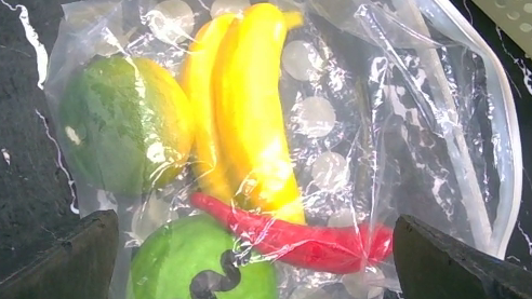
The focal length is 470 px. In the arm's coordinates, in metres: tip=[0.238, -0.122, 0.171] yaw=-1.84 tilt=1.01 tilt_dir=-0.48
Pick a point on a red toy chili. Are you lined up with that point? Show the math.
Red toy chili: at (296, 243)
Spot straight below the gripper: (196, 218)
Gap right in the image ≈ 0.052 m
Gap up in the image ≈ -0.014 m
Image right, in the arm's axes = (cos(yaw), sin(yaw)) = (cos(-1.84), sin(-1.84)) = (-0.266, -0.964)
Image up, in the arm's axes = (-sin(yaw), cos(yaw)) = (0.964, -0.266)
Move = gap right · image right + gap up · image up = 0.052 · (-0.266, -0.964) + (-0.014) · (0.964, -0.266) = (-0.027, -0.046) m
New position = tip + move = (0.238, -0.122) + (-0.027, -0.046) = (0.211, -0.168) m
Length of the move = √((-0.027)² + (-0.046)²) = 0.053 m
Lined up (within 0.02 m)? 0.053 ≥ 0.02, so no
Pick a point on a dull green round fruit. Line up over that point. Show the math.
Dull green round fruit: at (124, 123)
Spot straight below the gripper: (196, 218)
Gap right in the image ≈ -0.037 m
Gap up in the image ≈ 0.045 m
Image right, in the arm's axes = (cos(yaw), sin(yaw)) = (cos(-1.84), sin(-1.84)) = (-0.266, -0.964)
Image up, in the arm's axes = (-sin(yaw), cos(yaw)) = (0.964, -0.266)
Move = gap right · image right + gap up · image up = -0.037 · (-0.266, -0.964) + 0.045 · (0.964, -0.266) = (0.053, 0.024) m
New position = tip + move = (0.238, -0.122) + (0.053, 0.024) = (0.291, -0.098) m
Length of the move = √(0.053² + 0.024²) = 0.058 m
Already lined up (within 0.02 m)? 0.058 ≥ 0.02, so no
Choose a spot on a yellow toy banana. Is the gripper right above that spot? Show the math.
Yellow toy banana: at (255, 107)
Spot straight below the gripper: (196, 218)
Gap right in the image ≈ 0.030 m
Gap up in the image ≈ 0.058 m
Image right, in the arm's axes = (cos(yaw), sin(yaw)) = (cos(-1.84), sin(-1.84)) = (-0.266, -0.964)
Image up, in the arm's axes = (-sin(yaw), cos(yaw)) = (0.964, -0.266)
Move = gap right · image right + gap up · image up = 0.030 · (-0.266, -0.964) + 0.058 · (0.964, -0.266) = (0.048, -0.044) m
New position = tip + move = (0.238, -0.122) + (0.048, -0.044) = (0.286, -0.166) m
Length of the move = √(0.048² + (-0.044)²) = 0.065 m
Lined up (within 0.02 m)? 0.065 ≥ 0.02, so no
